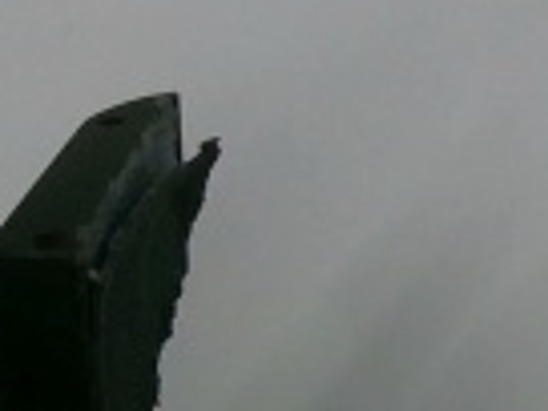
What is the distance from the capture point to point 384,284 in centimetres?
18.4

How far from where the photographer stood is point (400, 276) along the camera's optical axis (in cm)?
18.4

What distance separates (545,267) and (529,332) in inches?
0.60

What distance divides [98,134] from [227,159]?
10.7cm

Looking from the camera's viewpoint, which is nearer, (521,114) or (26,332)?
(26,332)

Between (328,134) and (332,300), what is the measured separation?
40mm

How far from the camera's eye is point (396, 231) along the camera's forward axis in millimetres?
189

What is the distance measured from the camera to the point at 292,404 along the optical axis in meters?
0.173

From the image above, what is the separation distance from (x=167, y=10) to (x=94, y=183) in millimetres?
146

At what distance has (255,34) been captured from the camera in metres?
0.215

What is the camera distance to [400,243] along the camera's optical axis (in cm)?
18.8

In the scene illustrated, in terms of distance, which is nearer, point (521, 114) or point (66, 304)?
point (66, 304)

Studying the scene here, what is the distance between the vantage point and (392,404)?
172 millimetres

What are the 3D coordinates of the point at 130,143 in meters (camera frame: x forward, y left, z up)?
(0.089, 0.014, 0.007)

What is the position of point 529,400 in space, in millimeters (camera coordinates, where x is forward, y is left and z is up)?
(171, -50, -38)

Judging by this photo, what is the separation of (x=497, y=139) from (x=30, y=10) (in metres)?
0.120

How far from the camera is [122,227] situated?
80mm

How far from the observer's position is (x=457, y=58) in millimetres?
210

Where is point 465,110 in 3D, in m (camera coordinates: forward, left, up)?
(0.203, -0.046, 0.023)
